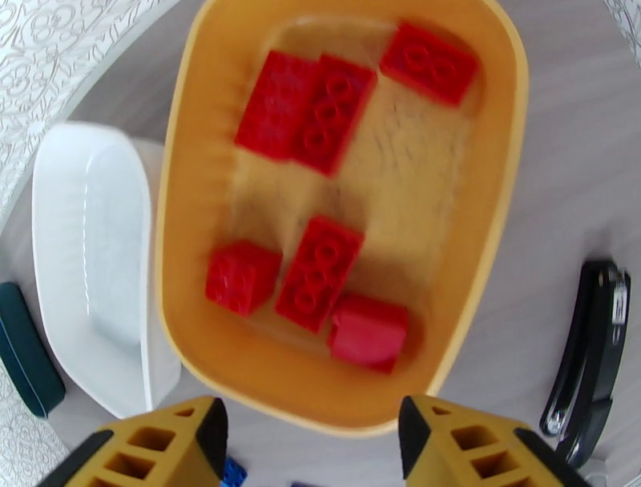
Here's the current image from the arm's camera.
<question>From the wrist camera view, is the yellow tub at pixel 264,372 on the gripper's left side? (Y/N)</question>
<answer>Y</answer>
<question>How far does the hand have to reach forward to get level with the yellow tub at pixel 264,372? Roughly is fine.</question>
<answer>Looks like 9cm.</answer>
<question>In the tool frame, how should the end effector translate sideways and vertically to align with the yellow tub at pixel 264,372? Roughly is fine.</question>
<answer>Shift 4cm left and 8cm down.</answer>
